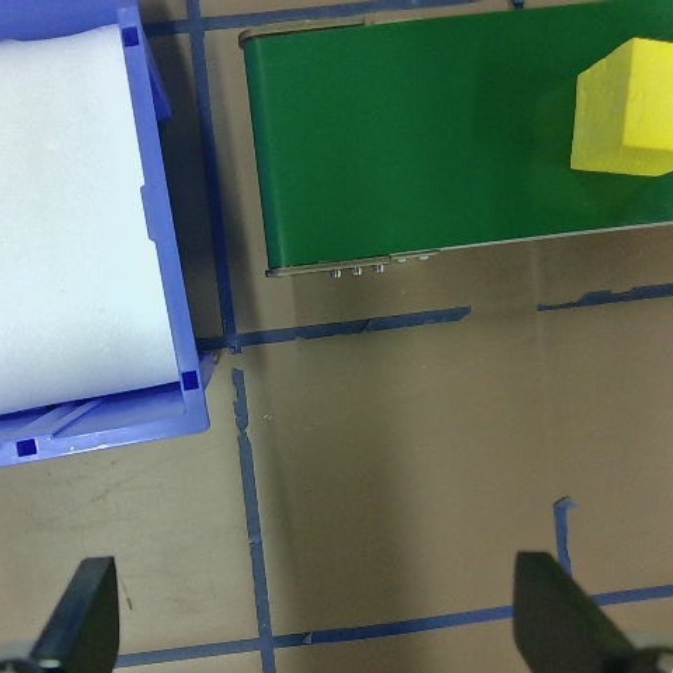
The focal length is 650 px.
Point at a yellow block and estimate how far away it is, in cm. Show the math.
Pixel: (641, 97)
Endpoints: (637, 38), (637, 174)
Span in the image = 174 − 38 = 136 px
True span ≈ 8.4 cm
Depth = focal length × true span / span in the image = 650 × 8.4 / 136 = 40.1 cm
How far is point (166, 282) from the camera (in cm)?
36.6
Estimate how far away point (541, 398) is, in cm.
51.2
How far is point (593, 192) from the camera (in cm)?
42.7
